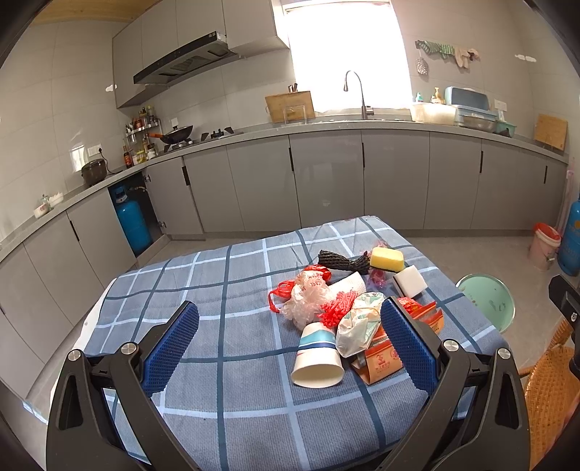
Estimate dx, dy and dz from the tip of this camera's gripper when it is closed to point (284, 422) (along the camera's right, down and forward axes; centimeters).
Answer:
(-0.4, 21.4, 9.4)

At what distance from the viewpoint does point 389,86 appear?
133.3 cm

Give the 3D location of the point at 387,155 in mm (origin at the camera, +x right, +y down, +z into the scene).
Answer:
(579, -477, 1150)

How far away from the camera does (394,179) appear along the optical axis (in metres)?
1.212

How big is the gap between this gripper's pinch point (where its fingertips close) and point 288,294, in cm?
29.8

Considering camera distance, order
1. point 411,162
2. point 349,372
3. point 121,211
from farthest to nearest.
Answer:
point 121,211 → point 411,162 → point 349,372

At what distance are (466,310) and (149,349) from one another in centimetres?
47.5

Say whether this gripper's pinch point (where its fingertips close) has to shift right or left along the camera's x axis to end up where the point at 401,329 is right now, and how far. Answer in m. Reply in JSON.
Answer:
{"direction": "right", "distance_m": 0.052}

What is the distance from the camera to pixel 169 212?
1734 millimetres

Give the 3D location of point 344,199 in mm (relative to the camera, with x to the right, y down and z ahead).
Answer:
(358, -241, 1358)

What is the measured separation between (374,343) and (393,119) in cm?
169.0

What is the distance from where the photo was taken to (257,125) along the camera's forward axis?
1.747 metres

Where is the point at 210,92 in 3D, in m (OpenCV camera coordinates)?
(-0.711, -1.340, 1.658)

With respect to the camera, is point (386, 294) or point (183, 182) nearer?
point (386, 294)

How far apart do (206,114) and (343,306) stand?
209.5 centimetres

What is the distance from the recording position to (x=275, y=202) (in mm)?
1480

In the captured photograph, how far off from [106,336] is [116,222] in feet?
4.299

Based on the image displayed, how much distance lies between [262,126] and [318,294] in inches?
67.23

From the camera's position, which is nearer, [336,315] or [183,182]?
[336,315]

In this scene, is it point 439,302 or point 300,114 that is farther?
point 300,114

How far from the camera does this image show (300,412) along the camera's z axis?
0.236 meters

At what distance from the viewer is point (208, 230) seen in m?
1.741

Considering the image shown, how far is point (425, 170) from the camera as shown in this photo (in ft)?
3.686

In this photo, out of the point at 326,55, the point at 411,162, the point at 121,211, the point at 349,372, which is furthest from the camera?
the point at 121,211

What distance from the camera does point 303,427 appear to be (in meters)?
0.215

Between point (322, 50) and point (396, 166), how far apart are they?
113.6 centimetres

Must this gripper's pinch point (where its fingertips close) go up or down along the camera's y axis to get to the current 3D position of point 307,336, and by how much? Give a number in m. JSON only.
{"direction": "down", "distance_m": 0.111}
